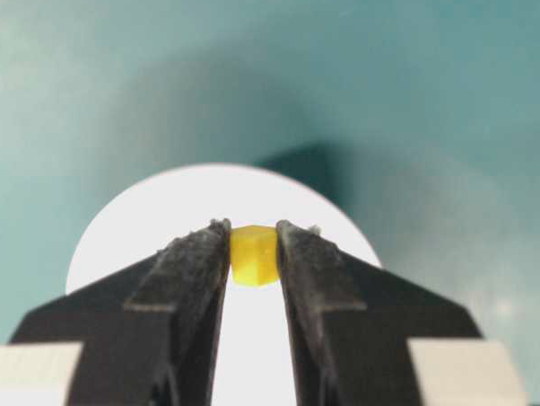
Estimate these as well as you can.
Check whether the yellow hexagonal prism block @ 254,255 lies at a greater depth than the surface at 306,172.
No
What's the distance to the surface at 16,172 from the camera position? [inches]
13.9 in
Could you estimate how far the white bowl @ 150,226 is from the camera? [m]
0.313 m
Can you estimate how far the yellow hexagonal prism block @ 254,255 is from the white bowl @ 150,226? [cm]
16.4 cm
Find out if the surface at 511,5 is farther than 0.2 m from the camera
Yes
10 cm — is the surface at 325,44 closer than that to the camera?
No
